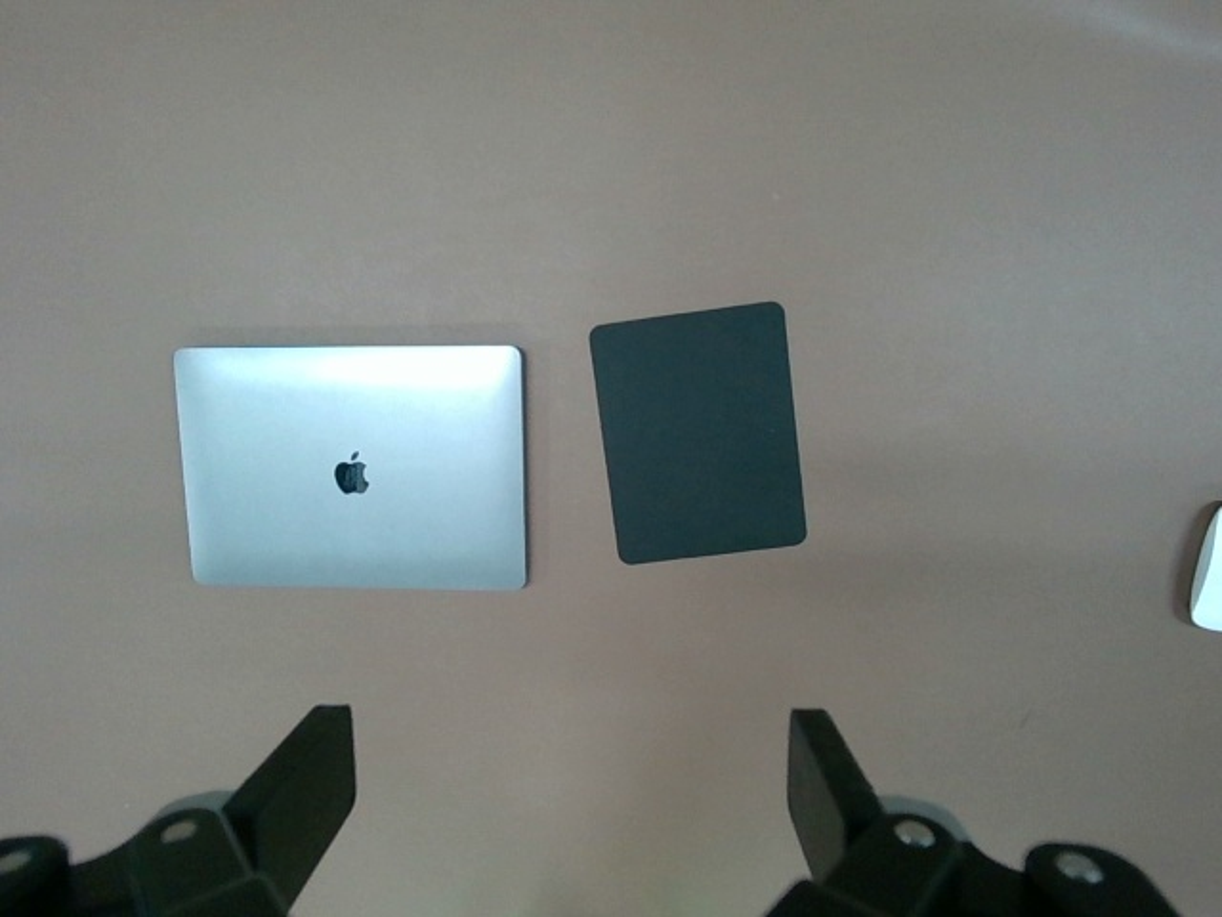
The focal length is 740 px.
Q: How much does the laptop @ (346, 467) measure along its longest side?
(A) 305 mm
(B) 153 mm
A: (A)
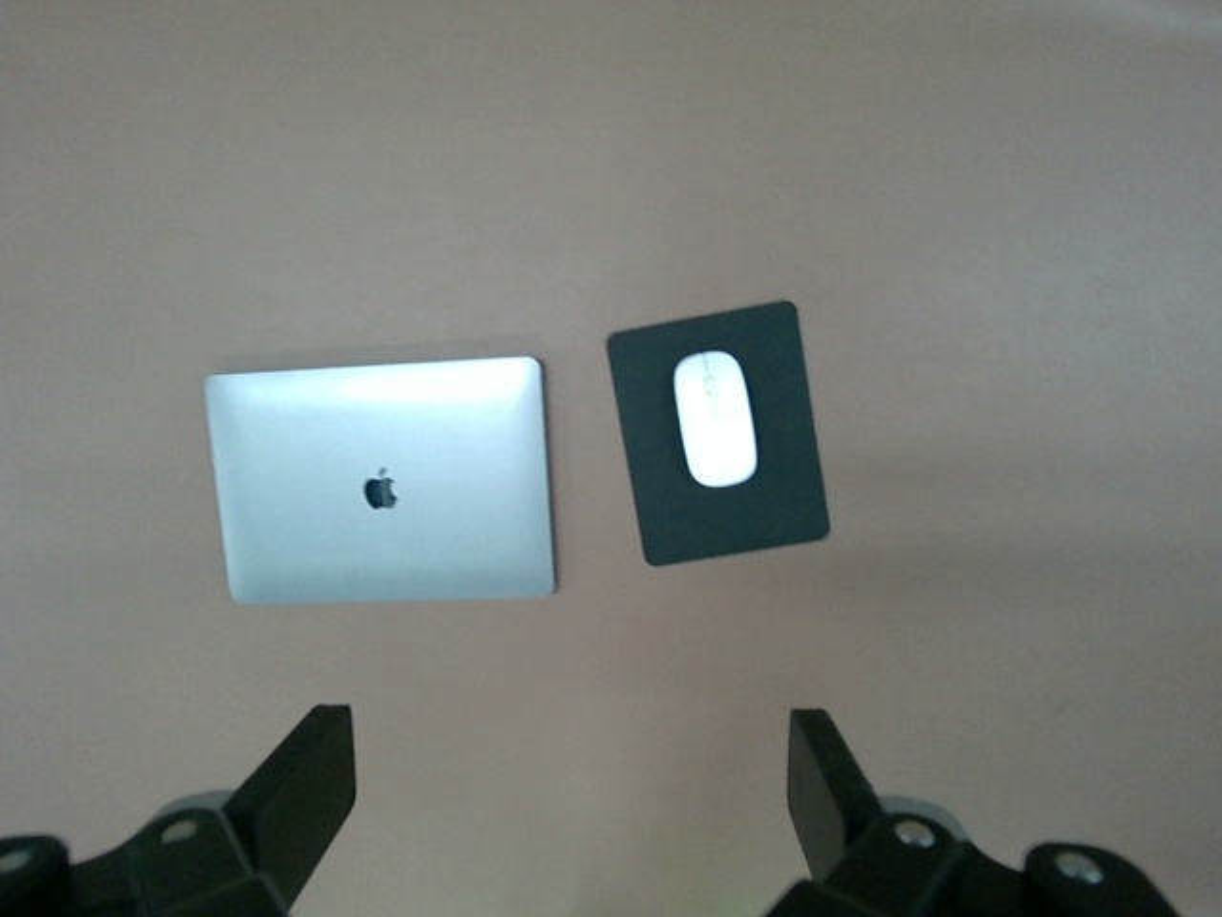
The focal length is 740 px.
Q: How much does the white mouse measure along its longest side?
(A) 114 mm
(B) 192 mm
(C) 40 mm
(D) 67 mm
A: (A)
